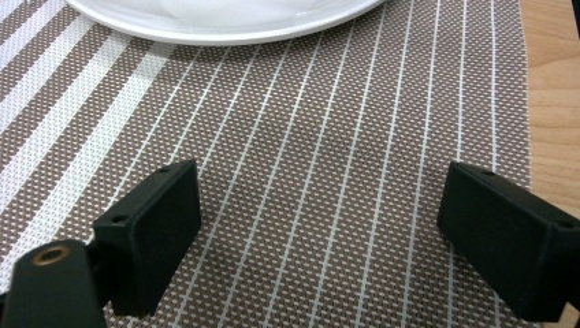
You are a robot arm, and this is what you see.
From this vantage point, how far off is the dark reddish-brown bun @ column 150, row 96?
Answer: I can't answer that: there isn't a dark reddish-brown bun in the photo.
Point column 261, row 293 is how far from the camera?
Answer: Looks like 0.09 meters.
Point to the striped placemat, then give the depth in metres.
Answer: column 308, row 170, 0.11 meters
Could you check if point column 426, row 134 is closer to the camera than 0.2 meters? Return a boolean.
Answer: true
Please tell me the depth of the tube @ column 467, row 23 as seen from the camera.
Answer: I don't see a tube.
